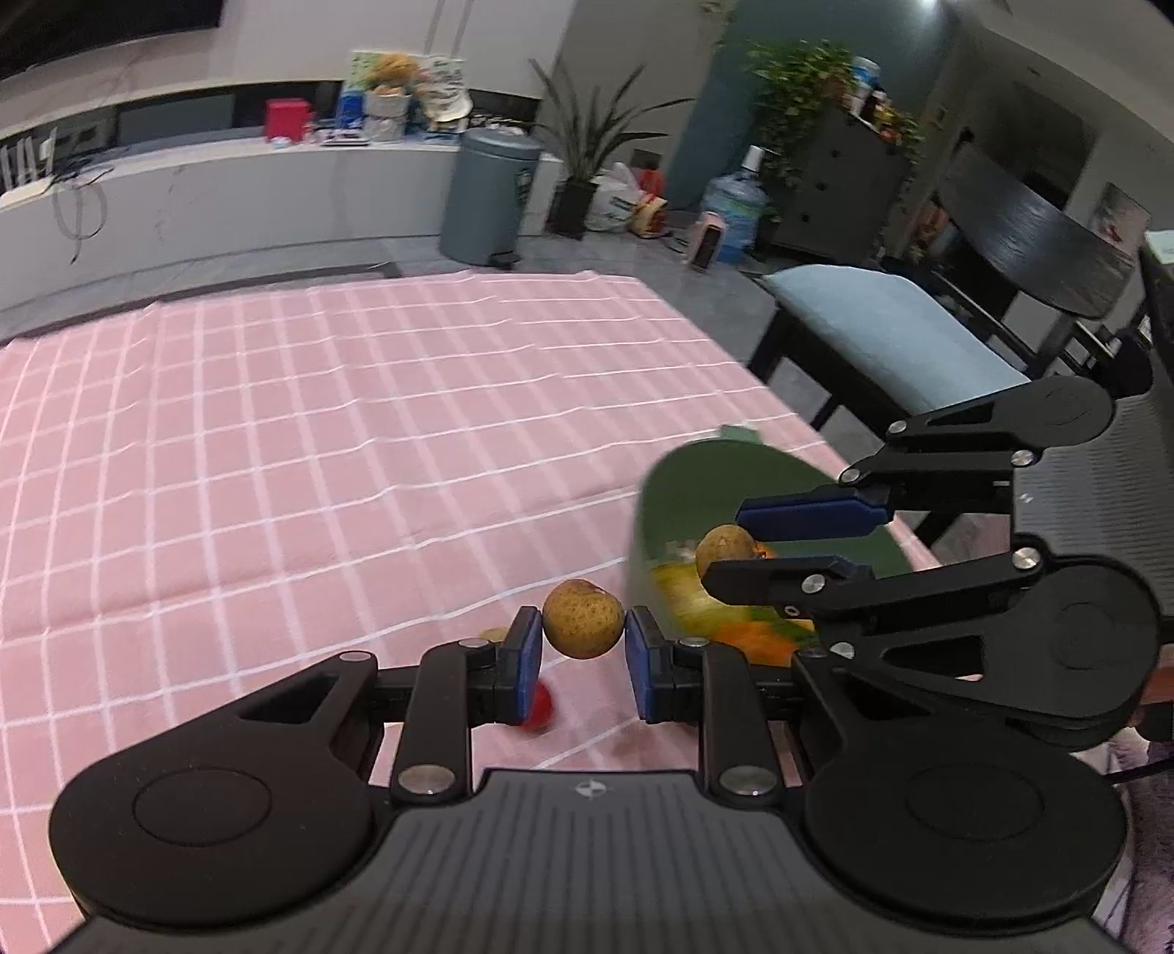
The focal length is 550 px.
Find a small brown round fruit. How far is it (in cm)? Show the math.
Position in the image: (580, 614)
Opposite edges: (562, 654), (599, 588)
Size in pixels = sqrt((599 - 562)^2 + (654 - 588)^2) = 76 px
Real size: about 2.2 cm
Distance from the camera = focal length * real size / size in pixels = 550 * 2.2 / 76 = 15.9 cm
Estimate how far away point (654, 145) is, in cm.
193.4
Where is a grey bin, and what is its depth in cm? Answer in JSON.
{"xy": [495, 164], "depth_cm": 125.0}
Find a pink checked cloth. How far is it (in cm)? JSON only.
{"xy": [242, 488], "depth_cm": 28.0}
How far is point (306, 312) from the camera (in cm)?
41.9
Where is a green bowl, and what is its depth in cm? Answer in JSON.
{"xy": [695, 492], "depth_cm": 32.7}
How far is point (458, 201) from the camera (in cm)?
135.5
